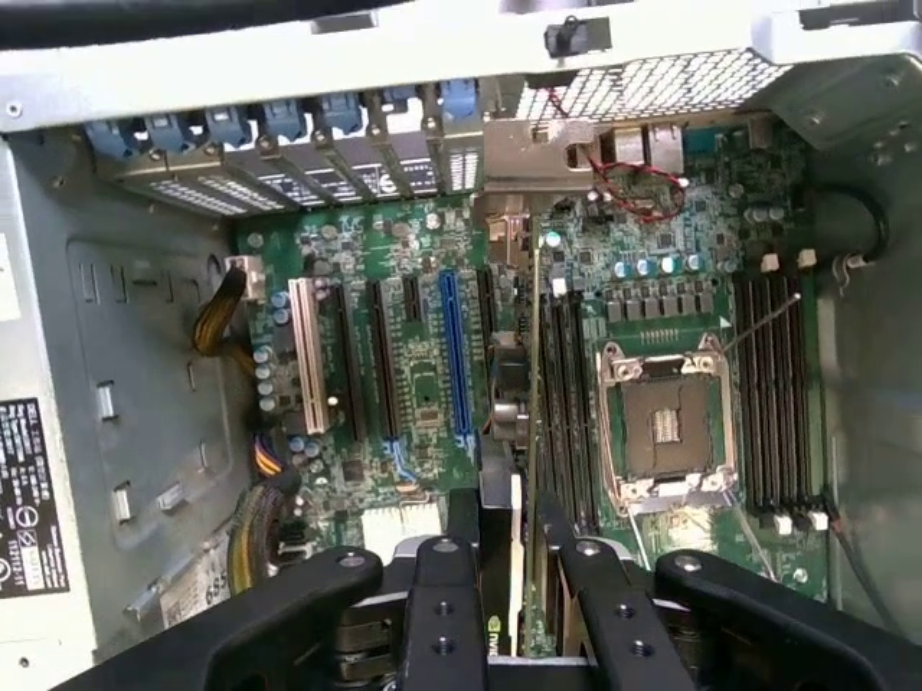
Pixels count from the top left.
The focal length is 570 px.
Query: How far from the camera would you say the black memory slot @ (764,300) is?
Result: About 316 mm
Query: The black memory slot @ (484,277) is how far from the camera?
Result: About 308 mm
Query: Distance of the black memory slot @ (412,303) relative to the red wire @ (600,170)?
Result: About 122 mm
